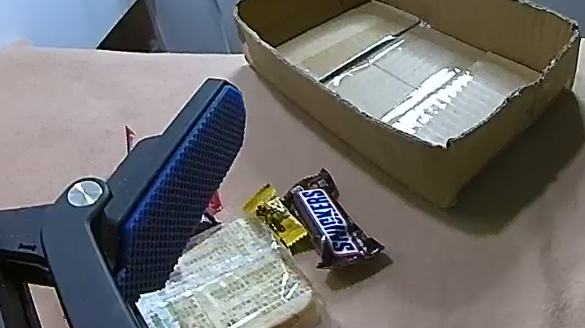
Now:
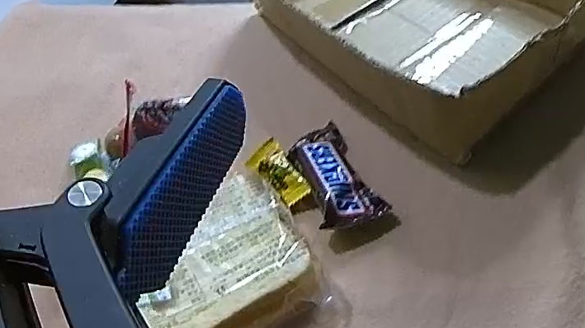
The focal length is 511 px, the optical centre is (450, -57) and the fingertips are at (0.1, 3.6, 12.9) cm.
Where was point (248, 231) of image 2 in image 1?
[253, 270]
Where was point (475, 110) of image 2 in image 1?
[460, 160]
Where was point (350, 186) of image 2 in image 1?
[344, 228]
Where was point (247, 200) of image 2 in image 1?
[250, 242]
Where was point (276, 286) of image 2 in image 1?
[282, 319]
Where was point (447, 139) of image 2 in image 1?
[434, 186]
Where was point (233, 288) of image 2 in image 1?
[241, 322]
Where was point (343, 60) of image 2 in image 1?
[333, 111]
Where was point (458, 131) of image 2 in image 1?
[444, 179]
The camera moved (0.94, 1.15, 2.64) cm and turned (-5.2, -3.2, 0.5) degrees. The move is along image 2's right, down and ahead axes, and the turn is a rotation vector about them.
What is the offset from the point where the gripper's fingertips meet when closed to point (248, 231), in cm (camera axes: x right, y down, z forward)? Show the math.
Match in image 1: (253, 270)
Lens distortion: too large to triangulate
Depth by eye ≈ 21.0 cm
Right of the camera ≈ -10.1 cm
Down from the camera ≈ 14.4 cm
Offset = (right, down, depth) − fingertips = (-10.1, 14.4, 21.0) − (0.1, 3.6, 12.9) = (-10.2, 10.8, 8.1) cm
Between the fingers? no
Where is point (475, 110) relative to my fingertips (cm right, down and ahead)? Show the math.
Match in image 1: (460, 160)
Lens distortion: significant, but it mostly cancels in the depth
Without the rotation = (460, 160) rotated by (5.2, 3.2, -0.5) degrees = (489, 107)
Shift in x = 489 − 475 = 14 px
Pixels from centre = 489 − 450 = 39 px
Depth = (focal length × move right − pixels from centre × move ahead) ÷ shift = (511 × 0.94 − 39 × 2.64) ÷ 14 = (480.34 − 102.96) ÷ 14 = 377.38 ÷ 14 = 27.0 cm
Right of the camera ≈ 1.4 cm
Down from the camera ≈ 9.2 cm
Offset = (right, down, depth) − fingertips = (1.4, 9.2, 27.0) − (0.1, 3.6, 12.9) = (1.3, 5.6, 14.1) cm
Between the fingers? no
